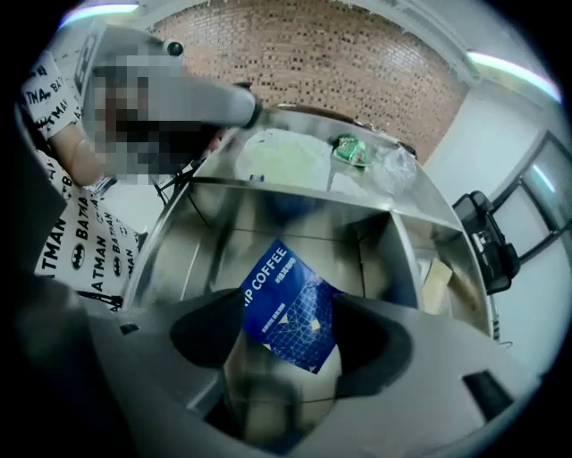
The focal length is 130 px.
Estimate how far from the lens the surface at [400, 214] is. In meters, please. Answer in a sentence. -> It's 0.125 meters away.
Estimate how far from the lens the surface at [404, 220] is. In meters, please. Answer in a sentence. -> It's 0.132 meters away.
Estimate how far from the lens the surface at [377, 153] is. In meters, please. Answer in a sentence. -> It's 0.314 meters away.
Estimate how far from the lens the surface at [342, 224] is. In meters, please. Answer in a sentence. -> It's 0.155 meters away.
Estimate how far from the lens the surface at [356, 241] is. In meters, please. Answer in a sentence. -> It's 0.184 meters away.
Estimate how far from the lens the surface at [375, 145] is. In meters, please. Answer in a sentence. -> It's 0.324 meters away.
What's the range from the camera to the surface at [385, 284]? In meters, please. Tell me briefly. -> Roughly 0.122 meters.
